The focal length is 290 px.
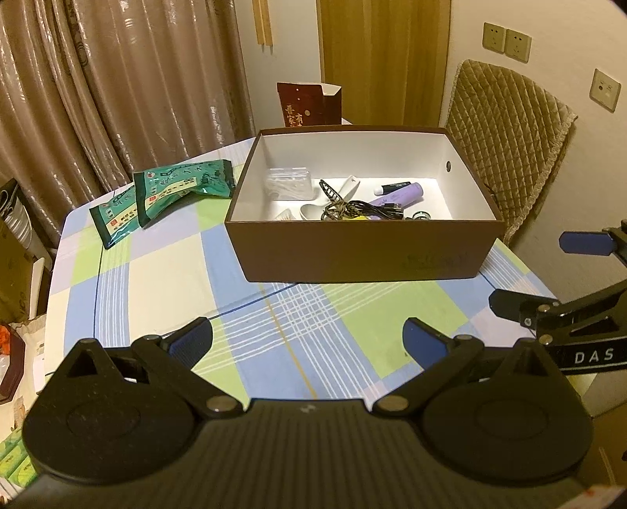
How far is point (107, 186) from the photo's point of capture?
136.5 cm

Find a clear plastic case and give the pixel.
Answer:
(288, 182)

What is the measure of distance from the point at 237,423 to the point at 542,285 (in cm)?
53.3

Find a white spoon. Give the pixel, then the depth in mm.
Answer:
(314, 212), 508 mm

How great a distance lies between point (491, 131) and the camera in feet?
2.503

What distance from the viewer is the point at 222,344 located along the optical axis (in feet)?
1.235

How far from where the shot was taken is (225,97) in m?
1.402

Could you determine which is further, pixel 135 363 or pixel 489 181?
pixel 489 181

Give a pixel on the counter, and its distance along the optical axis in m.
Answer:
(157, 274), 0.464 m

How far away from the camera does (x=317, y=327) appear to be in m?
0.386

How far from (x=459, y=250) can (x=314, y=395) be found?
0.878 feet

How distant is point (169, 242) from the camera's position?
51.3 cm

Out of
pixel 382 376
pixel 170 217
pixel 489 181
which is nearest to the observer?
pixel 382 376

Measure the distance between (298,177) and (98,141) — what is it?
1.271 metres

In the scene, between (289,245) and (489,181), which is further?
(489,181)

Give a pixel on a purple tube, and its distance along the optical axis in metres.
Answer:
[400,196], 0.514 metres

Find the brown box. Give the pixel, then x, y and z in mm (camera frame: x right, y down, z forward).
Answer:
[353, 251], at (57, 0, 370)

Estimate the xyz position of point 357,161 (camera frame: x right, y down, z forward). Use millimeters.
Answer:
(97, -176, 558)

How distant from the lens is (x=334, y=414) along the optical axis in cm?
5.7

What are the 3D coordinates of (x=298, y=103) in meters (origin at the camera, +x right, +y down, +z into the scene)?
(-0.022, -0.314, 0.572)

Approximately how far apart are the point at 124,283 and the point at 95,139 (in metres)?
1.168

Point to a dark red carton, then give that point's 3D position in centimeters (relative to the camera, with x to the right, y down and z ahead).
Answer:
(302, 104), at (-1.3, -31.0, 56.7)

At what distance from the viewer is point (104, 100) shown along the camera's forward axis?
3.362 ft
